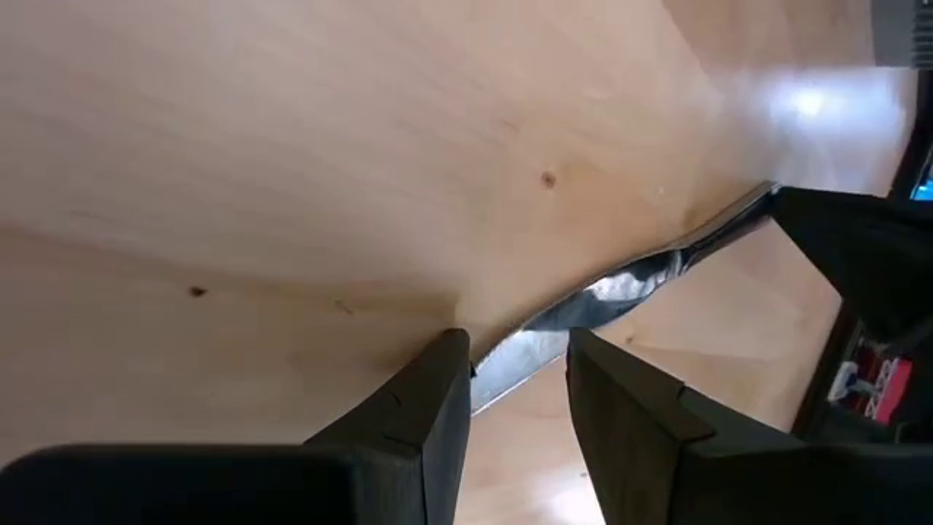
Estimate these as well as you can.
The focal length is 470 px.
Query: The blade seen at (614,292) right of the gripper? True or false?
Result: True.
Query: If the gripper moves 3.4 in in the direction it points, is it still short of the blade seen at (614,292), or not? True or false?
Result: False.
